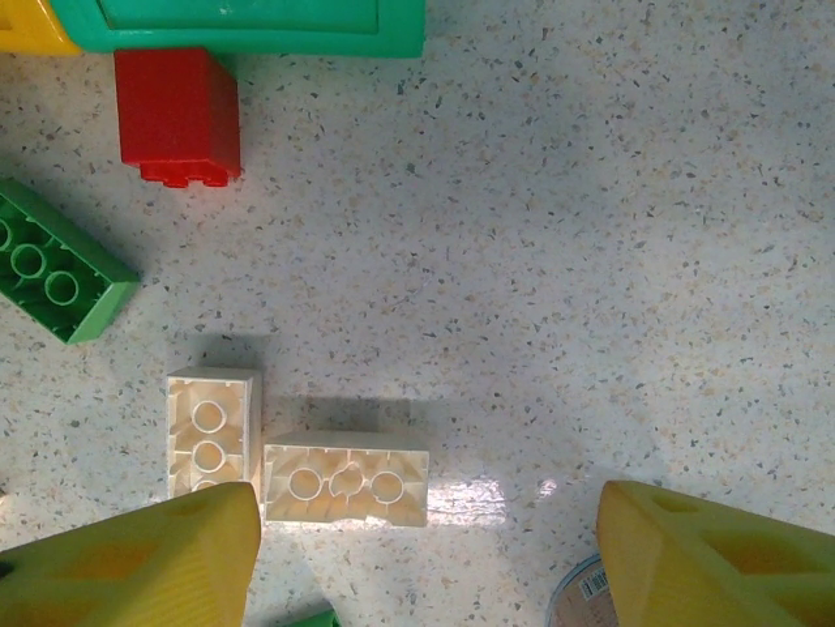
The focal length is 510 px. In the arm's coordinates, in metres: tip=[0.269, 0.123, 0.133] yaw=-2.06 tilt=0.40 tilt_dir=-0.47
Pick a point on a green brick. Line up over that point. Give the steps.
Green brick: pixel (59, 274)
Spot straight below the gripper: (427, 382)
Gap right in the picture: about -0.140 m
Gap up in the picture: about 0.047 m
Picture right, in the arm's axes = (cos(yaw), sin(yaw)) = (cos(-2.06), sin(-2.06)) = (-0.470, -0.883)
Picture up, in the arm's axes = (-sin(yaw), cos(yaw)) = (0.883, -0.470)
Move = gap right * picture right + gap up * picture up = -0.140 * (-0.470, -0.883) + 0.047 * (0.883, -0.470) = (0.107, 0.102) m
Goal = tip + move = (0.269, 0.123) + (0.107, 0.102) = (0.376, 0.225) m
Distance to move = sqrt(0.107^2 + 0.102^2) = 0.148 m
Lined up before the move (within 0.02 m)? 0.148 >= 0.02, so no
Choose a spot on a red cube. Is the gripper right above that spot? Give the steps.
Red cube: pixel (175, 94)
Spot straight below the gripper: (427, 382)
Gap right in the picture: about -0.086 m
Gap up in the picture: about 0.108 m
Picture right, in the arm's axes = (cos(yaw), sin(yaw)) = (cos(-2.06), sin(-2.06)) = (-0.470, -0.883)
Picture up, in the arm's axes = (-sin(yaw), cos(yaw)) = (0.883, -0.470)
Move = gap right * picture right + gap up * picture up = -0.086 * (-0.470, -0.883) + 0.108 * (0.883, -0.470) = (0.136, 0.025) m
Goal = tip + move = (0.269, 0.123) + (0.136, 0.025) = (0.405, 0.148) m
Distance to move = sqrt(0.136^2 + 0.025^2) = 0.138 m
Lined up (within 0.02 m)? 0.138 >= 0.02, so no
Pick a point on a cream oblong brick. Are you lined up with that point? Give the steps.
Cream oblong brick: pixel (322, 476)
Spot straight below the gripper: (427, 382)
Gap right in the picture: about -0.042 m
Gap up in the picture: about -0.032 m
Picture right, in the arm's axes = (cos(yaw), sin(yaw)) = (cos(-2.06), sin(-2.06)) = (-0.470, -0.883)
Picture up, in the arm's axes = (-sin(yaw), cos(yaw)) = (0.883, -0.470)
Move = gap right * picture right + gap up * picture up = -0.042 * (-0.470, -0.883) + (-0.032) * (0.883, -0.470) = (-0.009, 0.052) m
Goal = tip + move = (0.269, 0.123) + (-0.009, 0.052) = (0.260, 0.175) m
Distance to move = sqrt((-0.009)^2 + 0.052^2) = 0.053 m
Lined up (within 0.02 m)? 0.053 >= 0.02, so no
